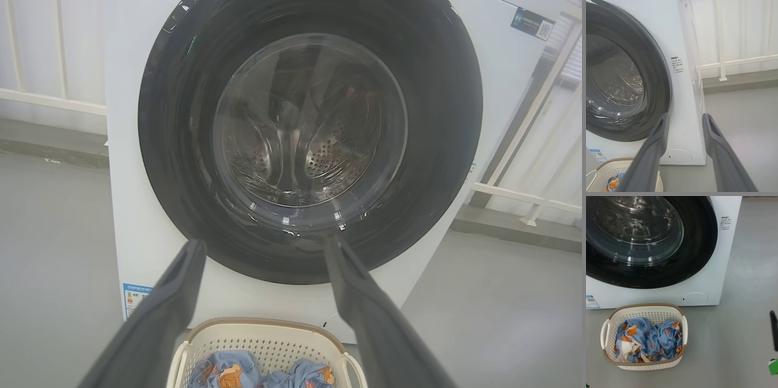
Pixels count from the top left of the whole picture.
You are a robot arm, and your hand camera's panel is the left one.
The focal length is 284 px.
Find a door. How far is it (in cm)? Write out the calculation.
Position in the image: (444, 137)
Endpoints: (140, 140), (478, 140)
Size in pixels = 478 - 140 = 338 px
Actual size ≈ 46.2 cm
Depth = focal length × actual size / size in pixels = 284 × 46.2 / 338 = 38.8 cm
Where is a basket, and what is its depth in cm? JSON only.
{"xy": [262, 324], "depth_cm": 52.7}
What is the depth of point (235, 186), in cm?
46.2
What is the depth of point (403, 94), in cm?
38.4
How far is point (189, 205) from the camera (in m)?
0.426
